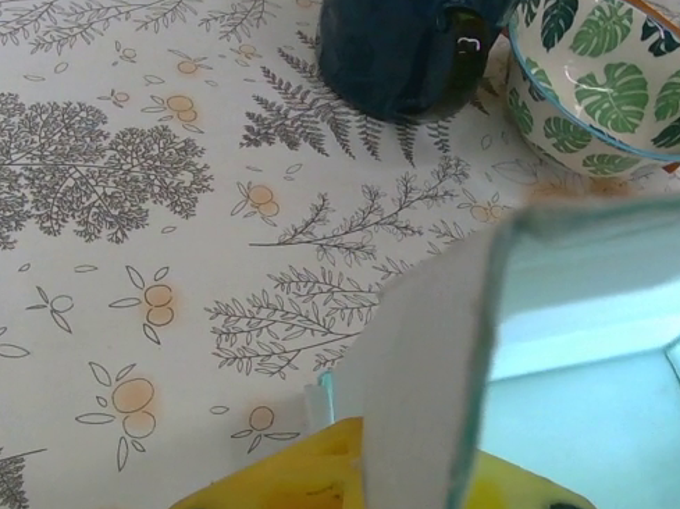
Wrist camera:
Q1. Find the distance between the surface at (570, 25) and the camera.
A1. It's roughly 29.7 cm from the lens.

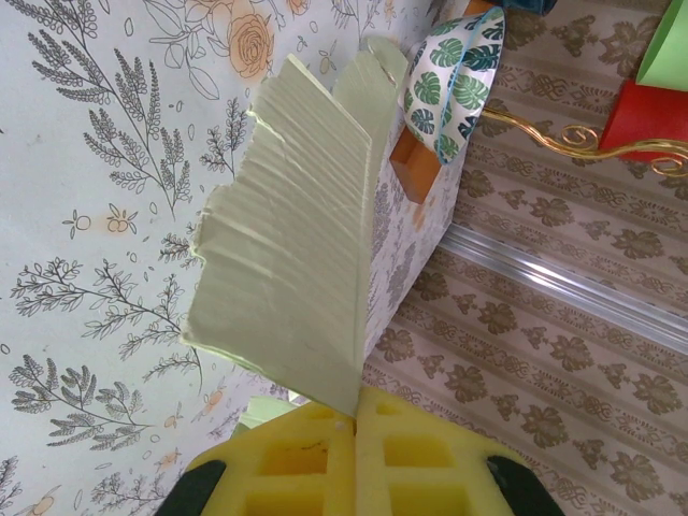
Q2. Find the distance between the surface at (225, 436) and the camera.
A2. It's roughly 34.4 cm from the lens.

